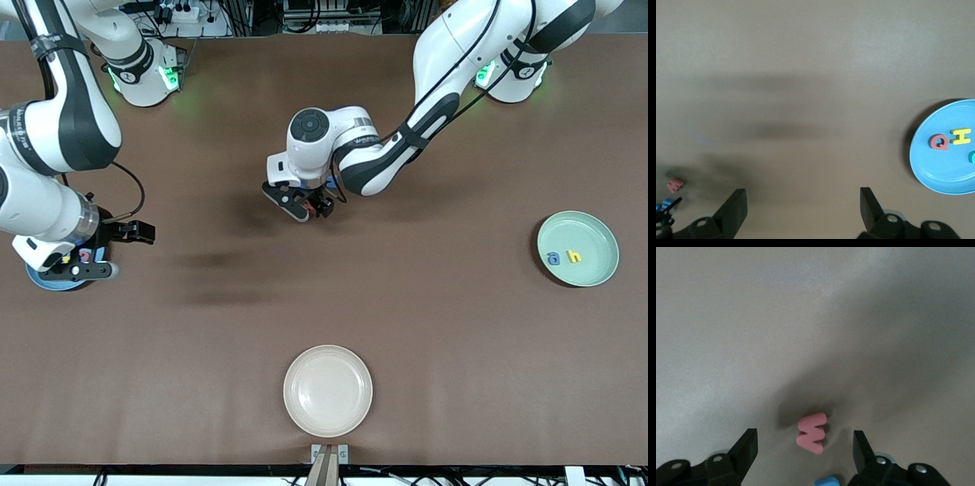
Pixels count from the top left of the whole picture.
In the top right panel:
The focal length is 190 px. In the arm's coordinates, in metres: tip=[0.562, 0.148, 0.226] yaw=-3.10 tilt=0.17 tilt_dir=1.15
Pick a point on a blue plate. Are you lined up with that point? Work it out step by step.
Blue plate: at (935, 170)
Spot straight below the gripper: (818, 119)
Error right in the picture: about 0.241 m
Error up in the picture: about -0.107 m
Picture right, in the arm's axes = (cos(yaw), sin(yaw)) = (cos(-3.10), sin(-3.10)) = (-0.999, -0.042)
Picture up, in the arm's axes = (-sin(yaw), cos(yaw)) = (0.042, -0.999)
Move = error right * picture right + error up * picture up = 0.241 * (-0.999, -0.042) + (-0.107) * (0.042, -0.999) = (-0.245, 0.097) m
New position = tip + move = (0.562, 0.148) + (-0.245, 0.097) = (0.317, 0.245) m
Distance to move = sqrt((-0.245)^2 + 0.097^2) = 0.264 m
Lined up (within 0.02 m)? 0.264 >= 0.02, so no
